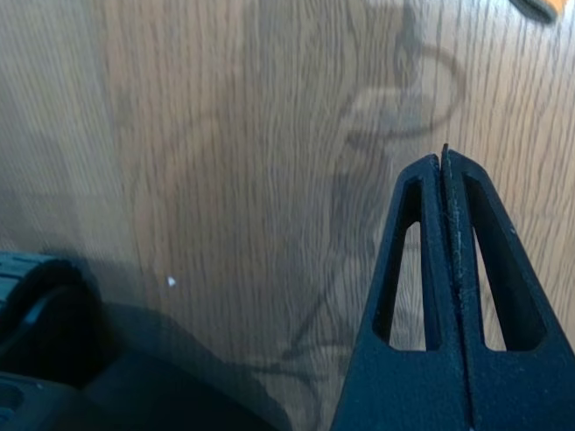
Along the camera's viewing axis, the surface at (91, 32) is 18.2 in out.
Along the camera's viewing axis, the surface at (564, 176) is 16.4 in out.
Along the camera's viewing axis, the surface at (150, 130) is 19.1 in out.
